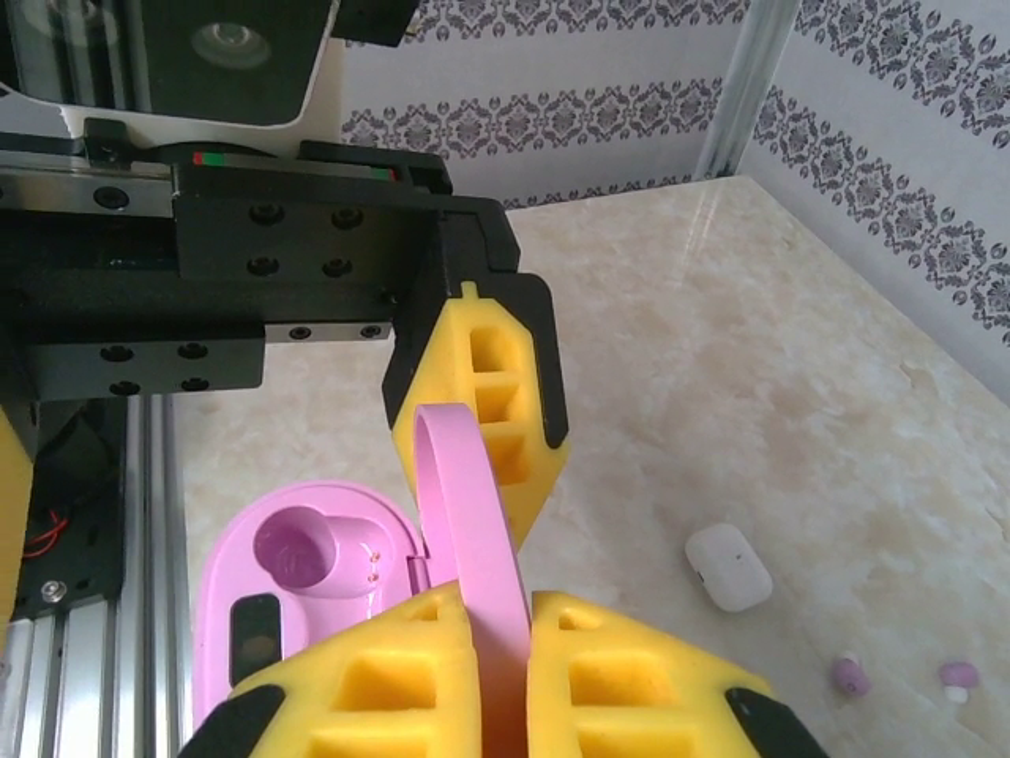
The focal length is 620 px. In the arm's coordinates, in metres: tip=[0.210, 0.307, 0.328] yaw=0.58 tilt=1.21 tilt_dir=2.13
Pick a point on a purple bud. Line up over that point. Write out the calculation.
Purple bud: at (955, 675)
Where the gripper would land: (509, 620)
Error right in the image ≈ 0.308 m
Error up in the image ≈ 0.098 m (measured in the arm's xy plane; from this camera angle, the point appears below the landing spot)
Image right, in the arm's axes = (cos(yaw), sin(yaw)) = (cos(0.58), sin(0.58)) = (0.836, 0.548)
Image up, in the arm's axes = (-sin(yaw), cos(yaw)) = (-0.548, 0.836)
Move = error right × image right + error up × image up = 0.308 × (0.836, 0.548) + 0.098 × (-0.548, 0.836) = (0.204, 0.251) m
Target = tip + move = (0.210, 0.307) + (0.204, 0.251) = (0.414, 0.558) m
Distance to move = √(0.204² + 0.251²) = 0.323 m
Lined up already (within 0.02 m)? 0.323 ≥ 0.02, so no
